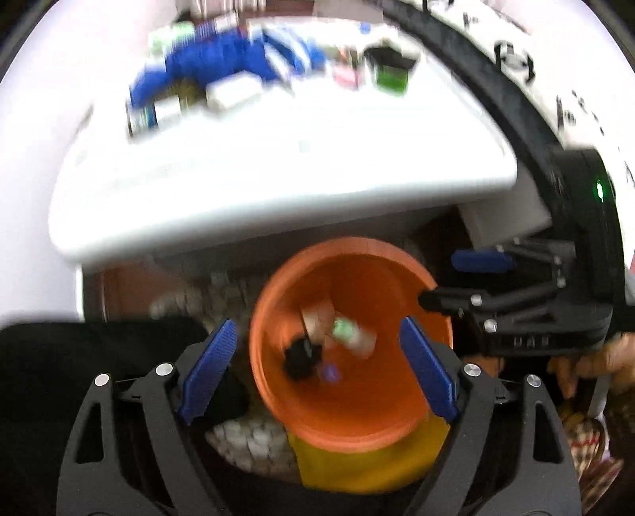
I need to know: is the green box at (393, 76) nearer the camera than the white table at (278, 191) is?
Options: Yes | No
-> No
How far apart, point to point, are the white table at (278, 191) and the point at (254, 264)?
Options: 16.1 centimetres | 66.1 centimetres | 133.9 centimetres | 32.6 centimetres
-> 32.6 centimetres
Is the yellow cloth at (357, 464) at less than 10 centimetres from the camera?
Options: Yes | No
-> No
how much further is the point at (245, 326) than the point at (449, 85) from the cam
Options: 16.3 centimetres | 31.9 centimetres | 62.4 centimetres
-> 16.3 centimetres
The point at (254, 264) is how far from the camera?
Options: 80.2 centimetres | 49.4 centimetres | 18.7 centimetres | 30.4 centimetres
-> 49.4 centimetres
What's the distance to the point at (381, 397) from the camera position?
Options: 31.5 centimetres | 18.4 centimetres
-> 31.5 centimetres
